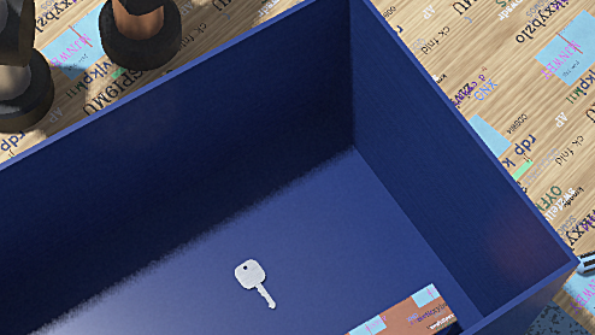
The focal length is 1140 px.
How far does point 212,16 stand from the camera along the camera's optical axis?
1.19m

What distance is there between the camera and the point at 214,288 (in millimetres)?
1052

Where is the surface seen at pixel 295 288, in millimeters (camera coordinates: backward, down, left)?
(-1057, 112, 2)

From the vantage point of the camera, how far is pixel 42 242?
99.9cm

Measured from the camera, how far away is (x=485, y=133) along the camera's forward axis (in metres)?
1.15

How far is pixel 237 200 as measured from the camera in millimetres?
1092

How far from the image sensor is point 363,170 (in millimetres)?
1114

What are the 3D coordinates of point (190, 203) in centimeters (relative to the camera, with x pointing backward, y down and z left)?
(-108.8, 3.4, 10.1)

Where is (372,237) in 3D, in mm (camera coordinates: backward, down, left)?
(-1084, 67, -71)

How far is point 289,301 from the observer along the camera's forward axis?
3.448ft

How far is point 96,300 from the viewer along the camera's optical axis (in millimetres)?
1040

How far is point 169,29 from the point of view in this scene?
113.5 cm
